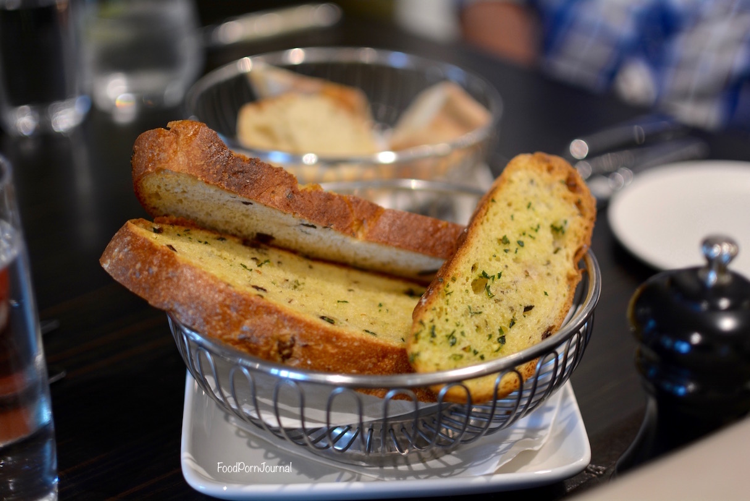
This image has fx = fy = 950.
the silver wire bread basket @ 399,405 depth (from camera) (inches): 14.8
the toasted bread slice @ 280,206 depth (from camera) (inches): 16.0
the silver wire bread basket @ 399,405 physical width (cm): 14.9
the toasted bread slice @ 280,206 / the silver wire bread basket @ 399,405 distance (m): 0.099
